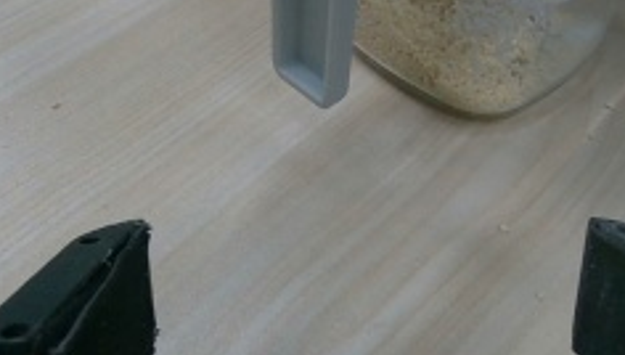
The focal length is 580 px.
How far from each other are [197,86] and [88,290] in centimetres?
11.5

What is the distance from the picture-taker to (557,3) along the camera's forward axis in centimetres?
14.4

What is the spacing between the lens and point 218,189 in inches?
6.18

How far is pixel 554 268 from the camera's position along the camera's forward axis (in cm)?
14.1

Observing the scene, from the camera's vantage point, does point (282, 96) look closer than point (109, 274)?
No

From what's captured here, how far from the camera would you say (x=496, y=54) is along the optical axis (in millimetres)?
155

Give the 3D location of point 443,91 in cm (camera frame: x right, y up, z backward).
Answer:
(3.8, 2.5, -16.9)

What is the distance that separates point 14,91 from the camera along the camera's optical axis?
0.594 ft

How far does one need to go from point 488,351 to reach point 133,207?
96mm

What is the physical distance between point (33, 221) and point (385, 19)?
0.11 meters

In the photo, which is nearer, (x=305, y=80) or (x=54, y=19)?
(x=305, y=80)

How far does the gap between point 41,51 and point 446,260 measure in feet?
0.48

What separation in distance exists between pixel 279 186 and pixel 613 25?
0.13 meters

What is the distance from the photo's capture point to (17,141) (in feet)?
0.55

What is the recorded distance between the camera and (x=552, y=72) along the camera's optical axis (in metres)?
0.17

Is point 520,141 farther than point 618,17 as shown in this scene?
No

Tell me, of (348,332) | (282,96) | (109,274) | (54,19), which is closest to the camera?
(109,274)

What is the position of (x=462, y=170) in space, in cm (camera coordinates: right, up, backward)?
(4.2, 0.2, -16.0)

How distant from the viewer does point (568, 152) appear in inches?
6.46

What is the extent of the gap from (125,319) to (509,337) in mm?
87

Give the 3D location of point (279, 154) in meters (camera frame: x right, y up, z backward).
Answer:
(-0.009, 0.006, -0.164)

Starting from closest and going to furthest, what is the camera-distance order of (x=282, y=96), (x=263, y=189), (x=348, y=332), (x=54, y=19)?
(x=348, y=332) < (x=263, y=189) < (x=282, y=96) < (x=54, y=19)

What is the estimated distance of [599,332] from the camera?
0.09 m
